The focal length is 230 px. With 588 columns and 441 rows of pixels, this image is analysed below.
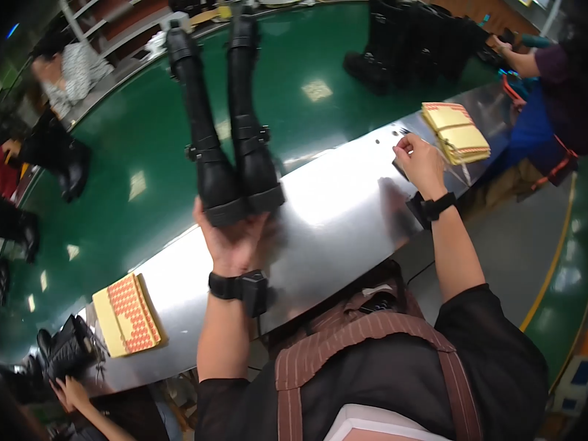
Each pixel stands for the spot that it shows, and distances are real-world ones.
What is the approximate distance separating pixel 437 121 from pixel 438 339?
1.717ft

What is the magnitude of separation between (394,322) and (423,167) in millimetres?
242

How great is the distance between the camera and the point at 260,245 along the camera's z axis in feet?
1.44

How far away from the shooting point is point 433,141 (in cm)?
47.0

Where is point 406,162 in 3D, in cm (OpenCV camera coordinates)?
(19.3, -9.9, 34.3)

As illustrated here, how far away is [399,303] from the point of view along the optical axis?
412mm

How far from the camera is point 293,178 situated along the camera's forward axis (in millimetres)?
1034

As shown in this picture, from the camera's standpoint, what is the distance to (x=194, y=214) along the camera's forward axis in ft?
1.03

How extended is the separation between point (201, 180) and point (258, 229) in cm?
12.1

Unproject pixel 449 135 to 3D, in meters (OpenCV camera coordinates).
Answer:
(0.390, -0.214, 0.437)

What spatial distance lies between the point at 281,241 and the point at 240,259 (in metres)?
0.16

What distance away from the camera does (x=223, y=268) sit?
0.31 meters

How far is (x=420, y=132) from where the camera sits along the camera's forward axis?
1.549 feet

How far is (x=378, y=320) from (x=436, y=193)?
0.704 ft

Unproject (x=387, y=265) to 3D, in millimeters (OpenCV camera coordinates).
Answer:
(252, 121, 563)

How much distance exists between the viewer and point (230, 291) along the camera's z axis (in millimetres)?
307

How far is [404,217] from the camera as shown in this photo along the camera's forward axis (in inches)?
17.50
